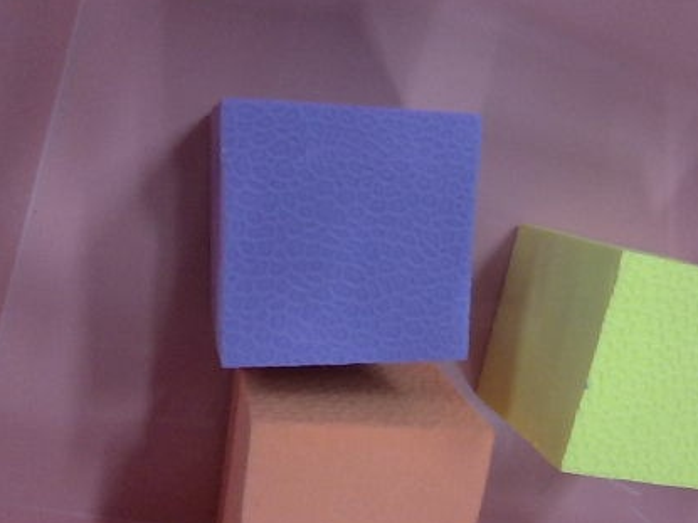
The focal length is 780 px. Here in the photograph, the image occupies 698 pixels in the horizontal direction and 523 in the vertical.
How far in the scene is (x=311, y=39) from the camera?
0.24m

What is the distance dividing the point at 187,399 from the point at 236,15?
117 mm

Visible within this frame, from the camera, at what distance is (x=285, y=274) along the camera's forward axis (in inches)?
7.24

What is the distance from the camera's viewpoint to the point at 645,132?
0.26 meters

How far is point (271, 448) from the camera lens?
186mm

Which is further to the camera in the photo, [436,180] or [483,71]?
[483,71]

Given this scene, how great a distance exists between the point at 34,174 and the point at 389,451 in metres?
0.13

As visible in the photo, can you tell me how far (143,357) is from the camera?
24.1 cm

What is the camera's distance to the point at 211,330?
0.800 feet

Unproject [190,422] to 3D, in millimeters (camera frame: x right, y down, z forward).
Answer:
(-49, 51, 247)

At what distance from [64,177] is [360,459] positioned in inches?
4.62

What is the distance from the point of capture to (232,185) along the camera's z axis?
0.587 feet

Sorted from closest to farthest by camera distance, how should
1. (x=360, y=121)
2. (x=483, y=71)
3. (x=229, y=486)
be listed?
(x=360, y=121) → (x=229, y=486) → (x=483, y=71)

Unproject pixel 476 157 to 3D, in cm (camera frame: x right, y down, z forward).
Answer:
(3.1, -2.5, 18.8)

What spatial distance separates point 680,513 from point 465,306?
0.17 meters

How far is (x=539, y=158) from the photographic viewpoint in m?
0.26

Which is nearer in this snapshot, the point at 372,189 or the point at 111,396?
the point at 372,189

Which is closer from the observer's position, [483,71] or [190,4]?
[190,4]

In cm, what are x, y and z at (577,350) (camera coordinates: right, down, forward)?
(6.2, 2.4, 20.8)

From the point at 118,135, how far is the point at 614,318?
148mm

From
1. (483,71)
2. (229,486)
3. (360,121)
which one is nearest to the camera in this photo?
(360,121)

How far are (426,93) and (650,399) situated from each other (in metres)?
0.11

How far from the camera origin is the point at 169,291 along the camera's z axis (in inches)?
9.43
